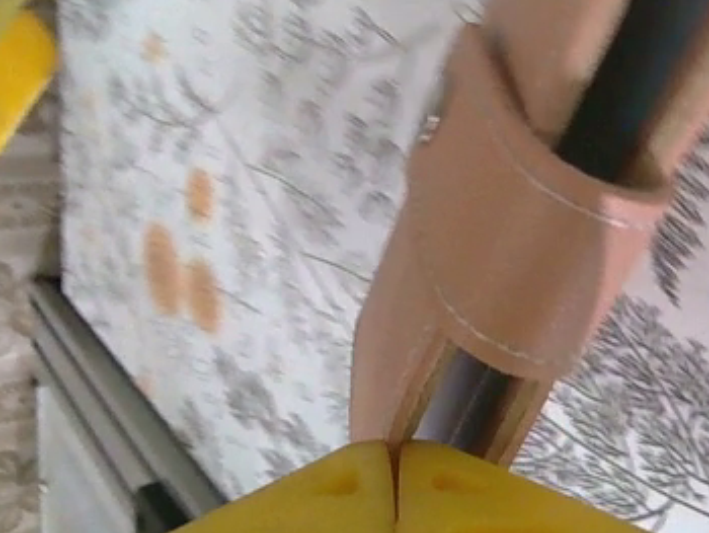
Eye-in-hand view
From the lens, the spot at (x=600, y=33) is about 7 cm away.
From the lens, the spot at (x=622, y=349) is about 15 cm away.
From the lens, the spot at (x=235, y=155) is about 27 cm away.
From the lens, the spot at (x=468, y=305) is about 8 cm away.
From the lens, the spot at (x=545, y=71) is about 7 cm away.
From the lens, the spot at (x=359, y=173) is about 21 cm away.
